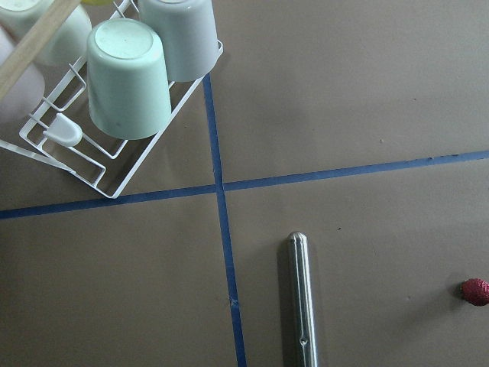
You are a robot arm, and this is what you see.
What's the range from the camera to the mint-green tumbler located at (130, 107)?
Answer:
About 30.0 centimetres
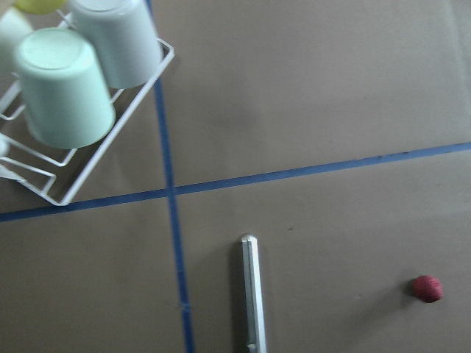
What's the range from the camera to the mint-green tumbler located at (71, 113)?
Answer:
About 28.5 centimetres
